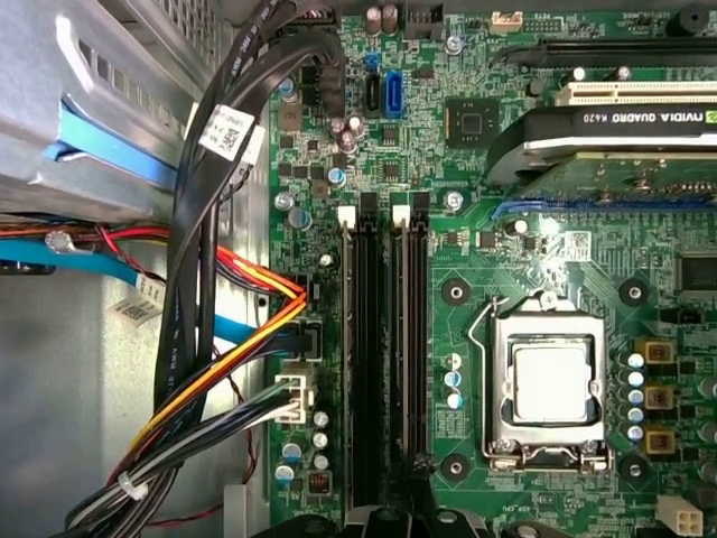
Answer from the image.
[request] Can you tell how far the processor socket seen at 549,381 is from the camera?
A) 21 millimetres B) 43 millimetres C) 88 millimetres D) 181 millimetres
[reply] D) 181 millimetres
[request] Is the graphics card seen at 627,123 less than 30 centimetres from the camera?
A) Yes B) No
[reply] A) Yes
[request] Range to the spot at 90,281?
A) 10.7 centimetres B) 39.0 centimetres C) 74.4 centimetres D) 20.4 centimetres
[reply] D) 20.4 centimetres
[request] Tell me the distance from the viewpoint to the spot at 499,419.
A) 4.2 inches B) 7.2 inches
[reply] B) 7.2 inches
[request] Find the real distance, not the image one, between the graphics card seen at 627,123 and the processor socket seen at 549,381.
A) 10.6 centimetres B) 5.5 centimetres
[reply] A) 10.6 centimetres
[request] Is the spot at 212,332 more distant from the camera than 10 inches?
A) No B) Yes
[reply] A) No
